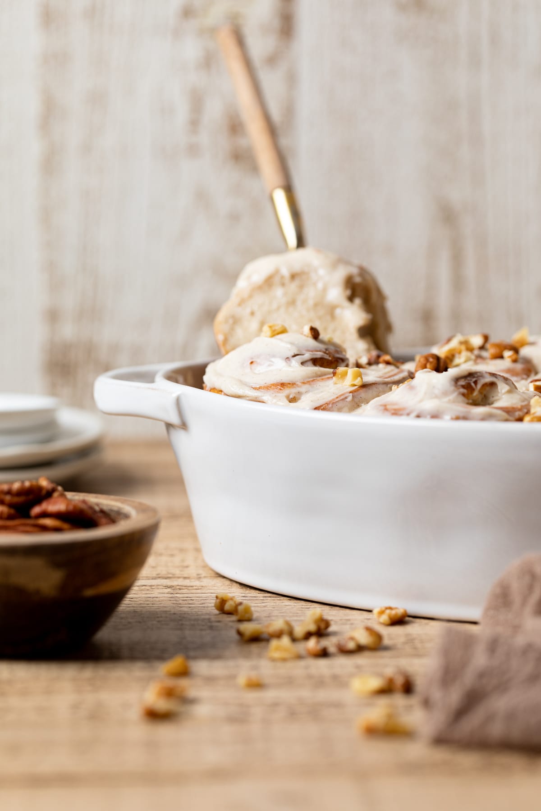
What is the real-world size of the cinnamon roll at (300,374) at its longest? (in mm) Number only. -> 79
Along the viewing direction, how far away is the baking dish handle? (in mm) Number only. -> 584
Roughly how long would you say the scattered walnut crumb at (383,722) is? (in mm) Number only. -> 16
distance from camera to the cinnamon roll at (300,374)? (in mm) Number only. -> 570
